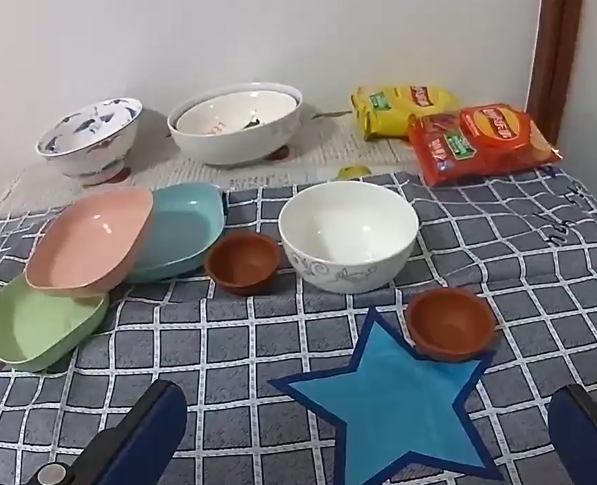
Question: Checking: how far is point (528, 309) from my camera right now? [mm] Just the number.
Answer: 340

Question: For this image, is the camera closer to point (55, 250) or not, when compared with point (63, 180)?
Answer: yes

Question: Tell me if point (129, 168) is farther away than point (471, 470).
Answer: yes

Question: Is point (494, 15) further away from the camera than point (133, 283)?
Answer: yes

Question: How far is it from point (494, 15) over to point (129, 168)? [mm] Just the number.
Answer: 653

